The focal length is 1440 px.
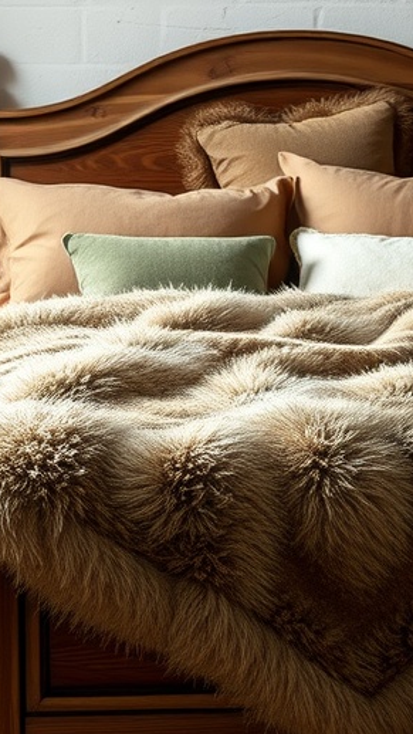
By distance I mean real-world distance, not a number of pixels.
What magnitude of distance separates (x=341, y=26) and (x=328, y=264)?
914 mm

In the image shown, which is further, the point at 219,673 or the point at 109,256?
the point at 109,256

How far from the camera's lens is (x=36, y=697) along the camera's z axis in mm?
1715

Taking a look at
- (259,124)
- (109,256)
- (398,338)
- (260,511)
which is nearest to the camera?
(260,511)

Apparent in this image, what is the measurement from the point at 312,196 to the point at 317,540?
5.34 ft

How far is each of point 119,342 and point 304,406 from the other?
0.47 meters

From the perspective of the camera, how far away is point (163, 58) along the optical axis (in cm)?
345

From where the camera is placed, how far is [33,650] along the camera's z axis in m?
1.70

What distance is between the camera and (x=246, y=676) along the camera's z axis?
1.62m

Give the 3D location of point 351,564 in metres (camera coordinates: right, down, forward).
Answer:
(0.17, 0.23, 1.65)

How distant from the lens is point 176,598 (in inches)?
62.8

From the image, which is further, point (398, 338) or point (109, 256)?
point (109, 256)

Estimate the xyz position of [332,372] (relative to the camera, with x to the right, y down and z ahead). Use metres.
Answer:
(0.18, 0.01, 2.07)

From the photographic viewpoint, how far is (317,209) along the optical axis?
3148 millimetres

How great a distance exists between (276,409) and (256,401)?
0.12m

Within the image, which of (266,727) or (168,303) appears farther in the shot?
(168,303)

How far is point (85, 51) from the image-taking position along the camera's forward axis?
3532 mm

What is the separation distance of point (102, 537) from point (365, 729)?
1.26ft

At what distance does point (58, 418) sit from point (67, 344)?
560 millimetres

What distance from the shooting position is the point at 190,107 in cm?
345

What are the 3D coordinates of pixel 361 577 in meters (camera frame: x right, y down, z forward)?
(0.18, 0.24, 1.66)

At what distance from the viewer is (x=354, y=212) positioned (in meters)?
3.11

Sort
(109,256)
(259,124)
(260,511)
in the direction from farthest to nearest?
(259,124) → (109,256) → (260,511)
